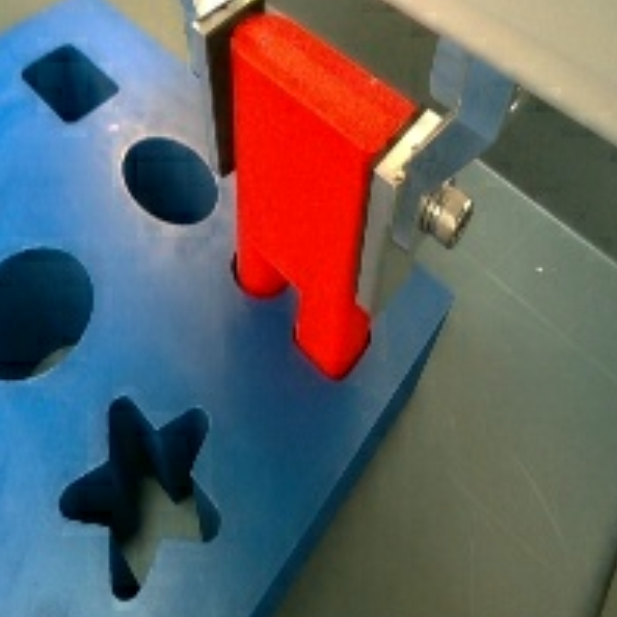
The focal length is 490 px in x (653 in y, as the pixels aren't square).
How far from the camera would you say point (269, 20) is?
0.412 ft

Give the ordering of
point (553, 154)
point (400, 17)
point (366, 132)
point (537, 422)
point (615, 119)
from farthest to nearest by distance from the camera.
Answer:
point (400, 17) > point (553, 154) > point (537, 422) > point (366, 132) > point (615, 119)

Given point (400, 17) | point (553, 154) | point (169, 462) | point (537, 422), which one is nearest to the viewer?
point (169, 462)

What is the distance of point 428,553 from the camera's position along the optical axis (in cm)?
19.6

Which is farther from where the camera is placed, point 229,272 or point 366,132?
point 229,272

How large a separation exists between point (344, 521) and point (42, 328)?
0.465 ft

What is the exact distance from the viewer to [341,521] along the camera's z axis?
0.645 ft

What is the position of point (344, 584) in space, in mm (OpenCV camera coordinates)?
(14, 79, 186)

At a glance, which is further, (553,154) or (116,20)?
(553,154)

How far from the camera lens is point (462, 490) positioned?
209 mm

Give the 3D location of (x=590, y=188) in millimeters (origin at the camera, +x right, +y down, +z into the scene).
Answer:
(154, -49, 275)

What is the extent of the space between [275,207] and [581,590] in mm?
168

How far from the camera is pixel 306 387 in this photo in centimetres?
16.5

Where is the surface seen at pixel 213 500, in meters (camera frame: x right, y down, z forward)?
(-0.029, 0.043, 0.144)

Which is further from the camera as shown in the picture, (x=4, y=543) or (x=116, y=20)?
(x=116, y=20)

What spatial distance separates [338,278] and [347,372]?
4.2 cm

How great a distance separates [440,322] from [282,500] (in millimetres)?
81

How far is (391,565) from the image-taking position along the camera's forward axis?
19.2cm

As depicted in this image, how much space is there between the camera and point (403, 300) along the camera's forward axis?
0.187 meters

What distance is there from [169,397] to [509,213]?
8.61 inches

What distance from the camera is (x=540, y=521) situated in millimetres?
208

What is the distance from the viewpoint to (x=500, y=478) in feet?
0.702

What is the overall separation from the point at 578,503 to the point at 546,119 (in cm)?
15.6
